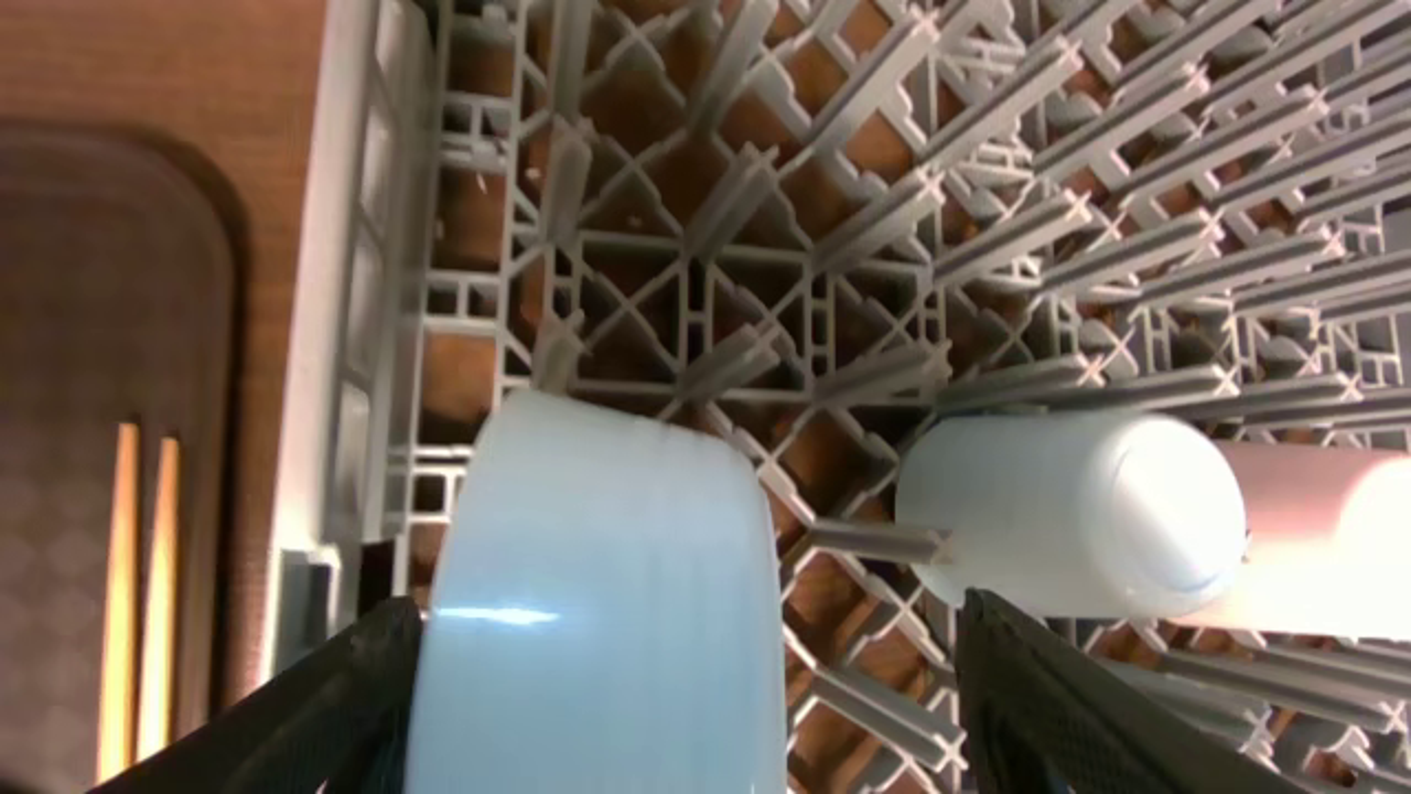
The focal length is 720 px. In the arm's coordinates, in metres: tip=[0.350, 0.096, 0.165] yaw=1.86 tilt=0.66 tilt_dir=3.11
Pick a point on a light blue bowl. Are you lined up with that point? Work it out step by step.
Light blue bowl: at (596, 596)
Spot straight below the gripper: (697, 655)
Error right in the picture ~ -0.015 m
Error up in the picture ~ 0.009 m
Picture right, in the arm's axes = (cos(yaw), sin(yaw)) = (cos(1.86), sin(1.86)) = (-0.285, 0.958)
Picture up, in the arm's axes = (-sin(yaw), cos(yaw)) = (-0.958, -0.285)
Move = error right * picture right + error up * picture up = -0.015 * (-0.285, 0.958) + 0.009 * (-0.958, -0.285) = (-0.004, -0.017) m
New position = tip + move = (0.350, 0.096) + (-0.004, -0.017) = (0.346, 0.079) m
Distance to move = sqrt((-0.004)**2 + (-0.017)**2) = 0.017 m
Lined up (within 0.02 m)? 0.017 < 0.02, so yes
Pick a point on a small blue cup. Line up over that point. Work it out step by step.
Small blue cup: at (1059, 519)
Spot straight below the gripper: (697, 655)
Error right in the picture ~ 0.119 m
Error up in the picture ~ 0.021 m
Picture right, in the arm's axes = (cos(yaw), sin(yaw)) = (cos(1.86), sin(1.86)) = (-0.285, 0.958)
Picture up, in the arm's axes = (-sin(yaw), cos(yaw)) = (-0.958, -0.285)
Move = error right * picture right + error up * picture up = 0.119 * (-0.285, 0.958) + 0.021 * (-0.958, -0.285) = (-0.054, 0.108) m
New position = tip + move = (0.350, 0.096) + (-0.054, 0.108) = (0.296, 0.204) m
Distance to move = sqrt((-0.054)**2 + 0.108**2) = 0.121 m
Lined up before moving (within 0.02 m)? 0.121 >= 0.02, so no
